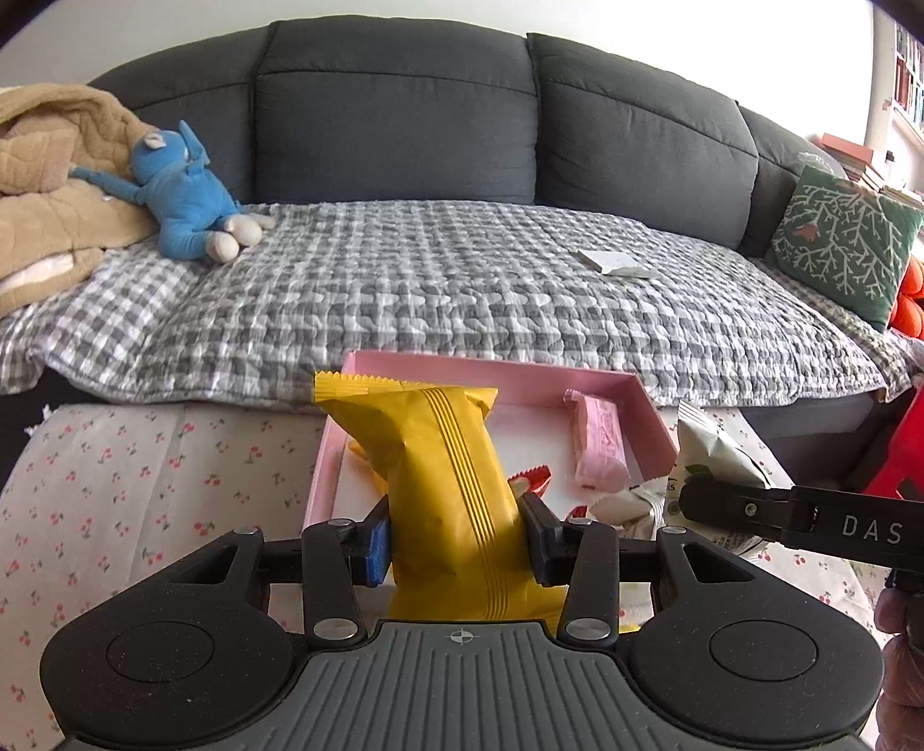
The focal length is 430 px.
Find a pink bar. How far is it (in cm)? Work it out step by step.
Location: (598, 445)
Edge pixels: (572, 444), (622, 437)
Span in the image = √((622 - 572)² + (444 - 437)²) = 50 px
Physical span ≈ 4.0 cm
Distance from the camera = focal length × physical span / span in the image = 430 × 4.0 / 50 = 34.4 cm
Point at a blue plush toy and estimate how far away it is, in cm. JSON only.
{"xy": [185, 197], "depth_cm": 49.9}
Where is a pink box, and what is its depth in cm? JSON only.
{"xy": [491, 373], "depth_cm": 36.1}
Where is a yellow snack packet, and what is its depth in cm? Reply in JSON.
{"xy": [445, 480], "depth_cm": 12.3}
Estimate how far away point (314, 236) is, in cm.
56.7
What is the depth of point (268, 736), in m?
0.037
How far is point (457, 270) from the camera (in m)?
0.470
